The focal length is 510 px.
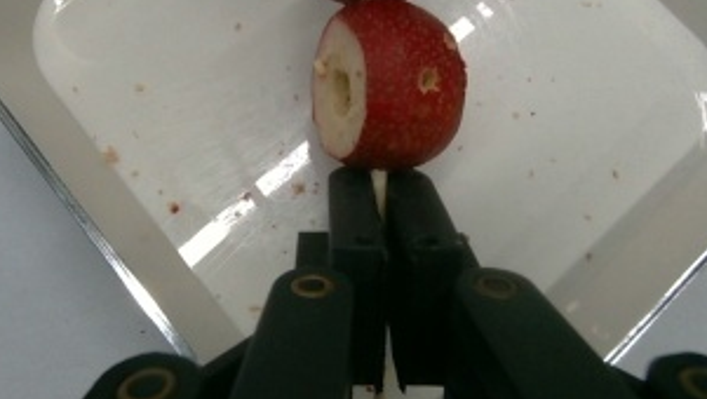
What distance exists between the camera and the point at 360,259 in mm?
77

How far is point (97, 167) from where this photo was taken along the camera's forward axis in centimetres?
10.6

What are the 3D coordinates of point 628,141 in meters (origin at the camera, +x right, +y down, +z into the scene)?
(0.066, -0.014, 0.127)

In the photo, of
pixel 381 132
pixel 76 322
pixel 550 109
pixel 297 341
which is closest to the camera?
pixel 297 341

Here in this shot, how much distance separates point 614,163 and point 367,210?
0.237 feet

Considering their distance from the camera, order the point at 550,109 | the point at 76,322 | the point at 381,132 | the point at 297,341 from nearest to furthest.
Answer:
1. the point at 297,341
2. the point at 381,132
3. the point at 76,322
4. the point at 550,109

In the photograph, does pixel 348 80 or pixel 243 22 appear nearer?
pixel 348 80

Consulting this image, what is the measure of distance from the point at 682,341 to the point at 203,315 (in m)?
0.107

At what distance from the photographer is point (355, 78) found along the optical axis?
0.081 metres

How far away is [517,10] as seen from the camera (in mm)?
130

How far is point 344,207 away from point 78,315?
0.211 feet

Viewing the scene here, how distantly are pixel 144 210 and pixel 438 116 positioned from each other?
67 mm

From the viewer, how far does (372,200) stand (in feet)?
0.289

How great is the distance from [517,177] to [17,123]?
106mm

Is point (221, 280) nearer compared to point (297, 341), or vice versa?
point (297, 341)

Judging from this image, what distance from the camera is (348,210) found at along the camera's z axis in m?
0.086

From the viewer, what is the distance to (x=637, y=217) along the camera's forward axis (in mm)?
123

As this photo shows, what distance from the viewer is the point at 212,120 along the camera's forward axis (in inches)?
4.50

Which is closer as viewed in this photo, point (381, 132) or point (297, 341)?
point (297, 341)

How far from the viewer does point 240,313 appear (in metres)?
0.107

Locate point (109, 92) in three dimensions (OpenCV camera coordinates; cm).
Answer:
(-5.6, -2.5, 11.3)

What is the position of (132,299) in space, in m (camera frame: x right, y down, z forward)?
(-0.048, 0.021, 0.108)

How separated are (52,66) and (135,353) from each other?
0.222 ft
